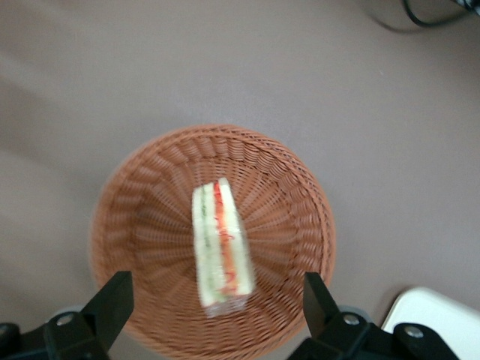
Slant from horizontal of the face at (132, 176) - 56°
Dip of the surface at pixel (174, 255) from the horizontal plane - 1°
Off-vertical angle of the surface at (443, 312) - 90°
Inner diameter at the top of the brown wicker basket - 0.27 meters
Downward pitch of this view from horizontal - 87°
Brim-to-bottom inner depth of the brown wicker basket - 0.05 meters
